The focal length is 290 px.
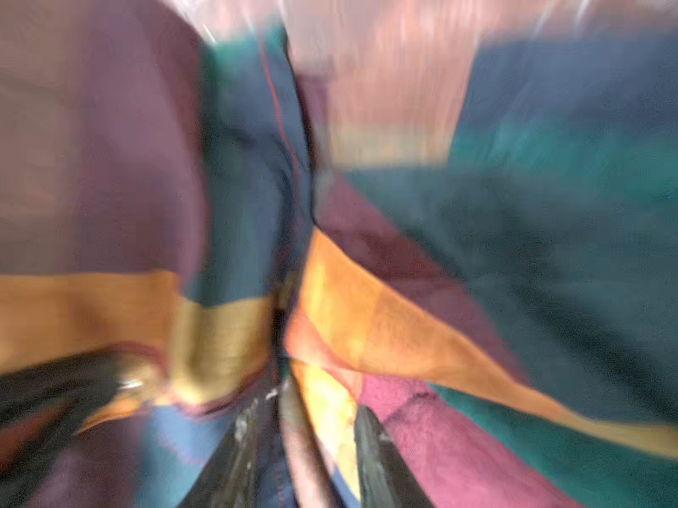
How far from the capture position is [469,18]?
9.7cm

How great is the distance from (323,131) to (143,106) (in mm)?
73

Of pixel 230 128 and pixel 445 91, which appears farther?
pixel 230 128

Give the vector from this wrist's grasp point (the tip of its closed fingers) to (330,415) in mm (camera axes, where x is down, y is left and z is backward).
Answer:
(34, -8, -69)

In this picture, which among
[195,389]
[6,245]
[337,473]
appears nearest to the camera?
[6,245]

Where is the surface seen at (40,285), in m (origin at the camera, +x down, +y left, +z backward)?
(0.010, 0.096, -0.080)

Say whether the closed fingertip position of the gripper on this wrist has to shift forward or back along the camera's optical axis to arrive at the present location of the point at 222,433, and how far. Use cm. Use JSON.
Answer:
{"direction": "forward", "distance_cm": 2.3}

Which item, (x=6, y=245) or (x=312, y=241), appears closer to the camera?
(x=6, y=245)

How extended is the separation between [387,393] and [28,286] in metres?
0.14

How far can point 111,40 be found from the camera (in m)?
0.09

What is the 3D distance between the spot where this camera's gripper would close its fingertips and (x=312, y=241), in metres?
0.07

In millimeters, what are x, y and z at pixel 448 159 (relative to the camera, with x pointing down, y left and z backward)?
(-30, -37, -105)

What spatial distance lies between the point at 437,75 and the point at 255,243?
8.9 centimetres

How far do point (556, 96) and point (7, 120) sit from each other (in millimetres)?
159

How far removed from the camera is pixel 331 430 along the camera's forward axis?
16.1cm

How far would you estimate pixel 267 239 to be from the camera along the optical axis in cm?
12.2

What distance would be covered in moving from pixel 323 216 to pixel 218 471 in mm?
98

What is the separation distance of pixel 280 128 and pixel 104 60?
0.07 m

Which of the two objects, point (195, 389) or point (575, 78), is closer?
point (575, 78)

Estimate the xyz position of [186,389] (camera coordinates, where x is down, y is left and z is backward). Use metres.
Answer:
(0.051, 0.061, -0.106)

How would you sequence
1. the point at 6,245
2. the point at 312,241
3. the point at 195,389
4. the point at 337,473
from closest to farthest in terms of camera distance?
1. the point at 6,245
2. the point at 195,389
3. the point at 312,241
4. the point at 337,473

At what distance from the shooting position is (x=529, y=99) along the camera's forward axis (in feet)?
0.30

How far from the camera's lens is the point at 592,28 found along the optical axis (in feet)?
0.27

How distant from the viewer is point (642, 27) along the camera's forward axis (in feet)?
0.26

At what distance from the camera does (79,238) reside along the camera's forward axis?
0.284 ft

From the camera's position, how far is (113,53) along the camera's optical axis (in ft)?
0.30

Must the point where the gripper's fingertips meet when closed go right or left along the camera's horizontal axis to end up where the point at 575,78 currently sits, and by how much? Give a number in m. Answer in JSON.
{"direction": "right", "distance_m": 0.076}
